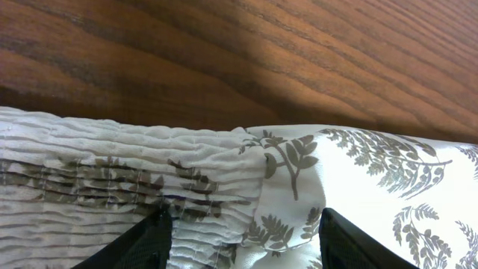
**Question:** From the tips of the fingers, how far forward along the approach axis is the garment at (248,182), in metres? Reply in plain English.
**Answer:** About 0.007m.

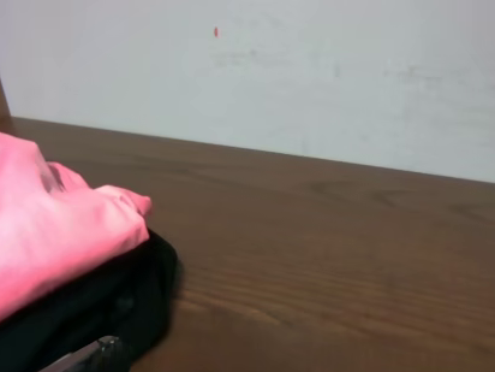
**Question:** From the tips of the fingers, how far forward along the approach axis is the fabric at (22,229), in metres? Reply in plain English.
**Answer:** About 0.112m.

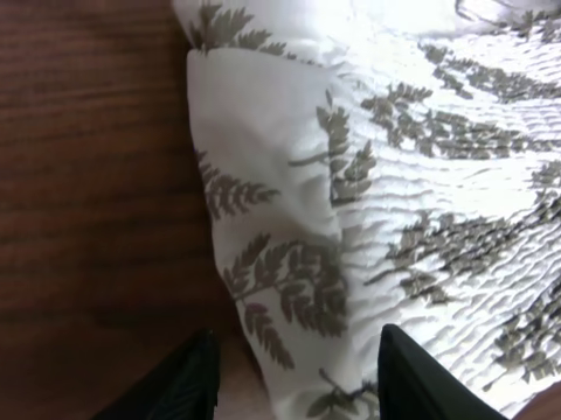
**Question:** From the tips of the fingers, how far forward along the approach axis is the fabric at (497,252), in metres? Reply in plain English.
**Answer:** About 0.064m.

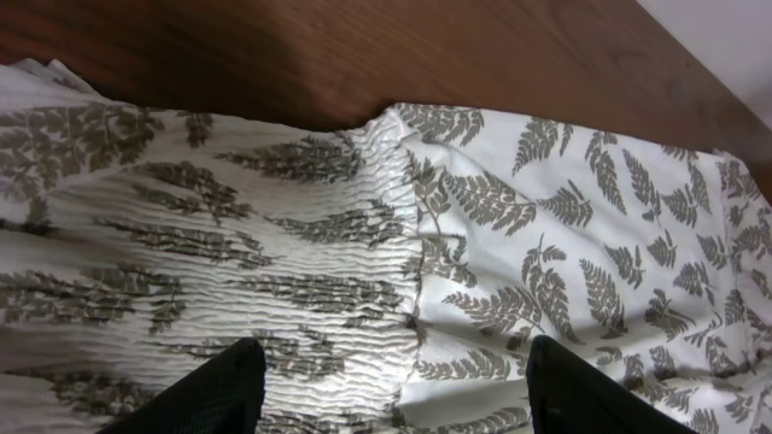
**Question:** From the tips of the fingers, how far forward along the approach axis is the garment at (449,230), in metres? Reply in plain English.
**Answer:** About 0.135m.

